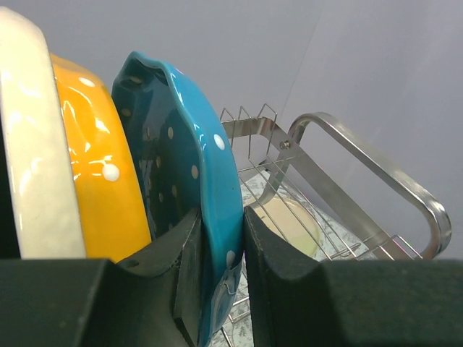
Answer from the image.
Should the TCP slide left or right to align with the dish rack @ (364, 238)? Hmm, right.
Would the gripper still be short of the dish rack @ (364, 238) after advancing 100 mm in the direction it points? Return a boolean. false
